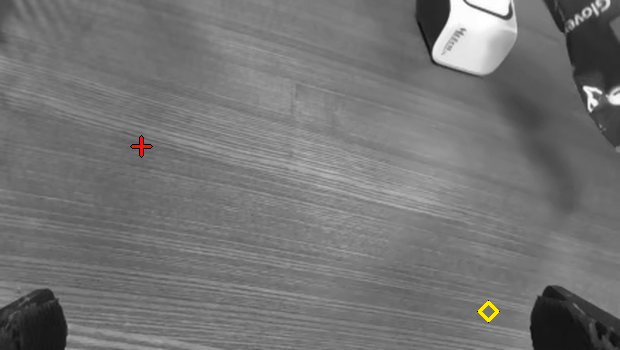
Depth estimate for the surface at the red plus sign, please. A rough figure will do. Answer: 29 cm
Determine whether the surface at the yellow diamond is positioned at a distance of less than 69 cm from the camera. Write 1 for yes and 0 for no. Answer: 1
